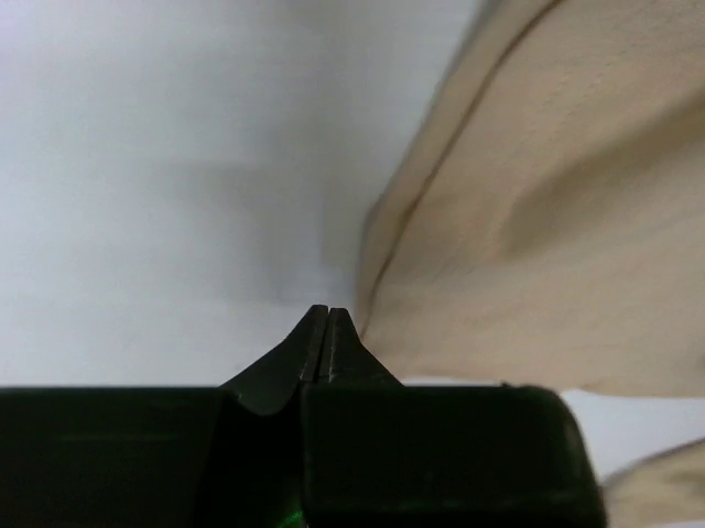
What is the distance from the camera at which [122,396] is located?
34 millimetres

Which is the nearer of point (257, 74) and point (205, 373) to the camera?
point (257, 74)

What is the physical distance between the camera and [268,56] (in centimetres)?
9.7

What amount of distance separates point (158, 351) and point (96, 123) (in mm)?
121

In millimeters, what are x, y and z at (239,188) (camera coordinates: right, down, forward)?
(-31, -23, 126)

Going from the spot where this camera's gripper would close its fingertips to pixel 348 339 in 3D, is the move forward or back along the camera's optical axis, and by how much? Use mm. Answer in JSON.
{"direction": "back", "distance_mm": 40}

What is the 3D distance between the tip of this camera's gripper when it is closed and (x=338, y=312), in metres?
0.015

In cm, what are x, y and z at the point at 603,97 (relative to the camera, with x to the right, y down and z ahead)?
(5.8, -3.9, 9.7)

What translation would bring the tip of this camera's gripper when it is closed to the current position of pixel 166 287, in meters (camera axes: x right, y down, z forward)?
(-0.062, -0.009, 0.015)

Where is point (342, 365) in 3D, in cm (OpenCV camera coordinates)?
(0.0, 2.1, 9.2)

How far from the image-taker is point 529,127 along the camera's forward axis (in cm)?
10.3

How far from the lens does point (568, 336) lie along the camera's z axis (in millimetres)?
166

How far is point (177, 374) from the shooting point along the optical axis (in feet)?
0.720

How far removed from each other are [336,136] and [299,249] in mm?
45

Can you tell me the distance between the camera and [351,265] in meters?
0.148

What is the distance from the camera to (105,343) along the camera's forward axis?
201 mm

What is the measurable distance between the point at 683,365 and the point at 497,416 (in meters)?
0.193

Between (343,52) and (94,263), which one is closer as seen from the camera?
(343,52)

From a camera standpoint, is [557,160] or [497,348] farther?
[497,348]

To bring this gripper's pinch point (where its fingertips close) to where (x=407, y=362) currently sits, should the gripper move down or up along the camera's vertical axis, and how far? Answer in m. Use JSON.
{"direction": "down", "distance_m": 0.025}

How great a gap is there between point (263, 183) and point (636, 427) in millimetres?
232

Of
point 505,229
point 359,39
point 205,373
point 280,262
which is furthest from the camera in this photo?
point 205,373

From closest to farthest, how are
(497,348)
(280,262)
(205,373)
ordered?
(280,262) → (497,348) → (205,373)

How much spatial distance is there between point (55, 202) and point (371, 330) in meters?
0.118

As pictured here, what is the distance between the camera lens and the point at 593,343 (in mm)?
168

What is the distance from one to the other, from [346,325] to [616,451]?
22.6 centimetres

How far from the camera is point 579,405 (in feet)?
0.695
